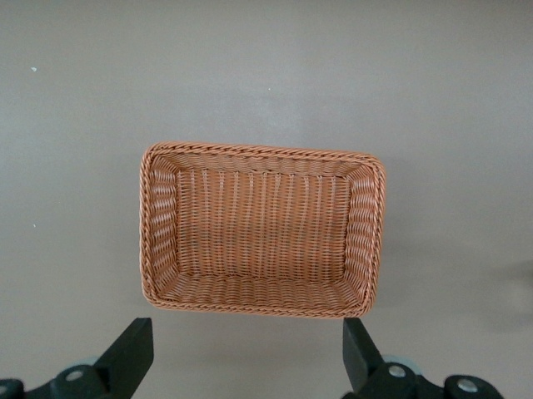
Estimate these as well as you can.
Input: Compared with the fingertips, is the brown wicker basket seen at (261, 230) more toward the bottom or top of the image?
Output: top
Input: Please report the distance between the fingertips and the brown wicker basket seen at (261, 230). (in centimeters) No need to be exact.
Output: approximately 35 cm
